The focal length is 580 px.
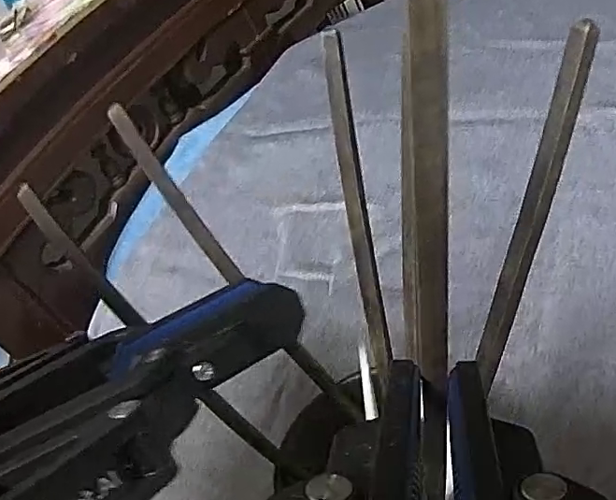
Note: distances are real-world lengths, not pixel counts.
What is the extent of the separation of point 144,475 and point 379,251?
1.022 ft

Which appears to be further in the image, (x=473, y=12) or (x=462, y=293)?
(x=473, y=12)

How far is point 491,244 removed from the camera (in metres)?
0.366

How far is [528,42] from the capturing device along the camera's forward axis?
1.679ft

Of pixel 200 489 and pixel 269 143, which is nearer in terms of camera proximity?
pixel 200 489

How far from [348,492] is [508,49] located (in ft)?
1.750

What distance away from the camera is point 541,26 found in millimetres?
524

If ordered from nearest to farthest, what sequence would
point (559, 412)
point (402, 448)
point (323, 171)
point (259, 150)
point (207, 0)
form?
point (402, 448)
point (559, 412)
point (323, 171)
point (259, 150)
point (207, 0)

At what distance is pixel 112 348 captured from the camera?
0.572ft

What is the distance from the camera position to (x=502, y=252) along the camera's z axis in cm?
35.8

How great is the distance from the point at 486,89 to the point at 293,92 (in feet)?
0.775

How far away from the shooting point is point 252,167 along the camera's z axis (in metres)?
0.567

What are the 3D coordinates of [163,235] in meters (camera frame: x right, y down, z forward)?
(-0.143, -0.013, 0.553)

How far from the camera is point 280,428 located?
34.7 cm

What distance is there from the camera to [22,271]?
1.751ft

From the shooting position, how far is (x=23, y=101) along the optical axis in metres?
0.509

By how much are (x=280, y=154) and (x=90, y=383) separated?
41.1cm

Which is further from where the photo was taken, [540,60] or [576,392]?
[540,60]

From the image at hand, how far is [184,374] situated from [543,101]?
0.404 m

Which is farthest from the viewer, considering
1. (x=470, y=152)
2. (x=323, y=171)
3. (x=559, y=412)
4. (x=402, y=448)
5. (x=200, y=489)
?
(x=323, y=171)

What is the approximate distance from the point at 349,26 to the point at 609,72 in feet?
1.245

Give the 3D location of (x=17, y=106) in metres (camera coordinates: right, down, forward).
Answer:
(-0.293, -0.134, 0.504)

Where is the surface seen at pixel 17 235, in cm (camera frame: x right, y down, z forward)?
(-29.2, -1.1, 52.0)
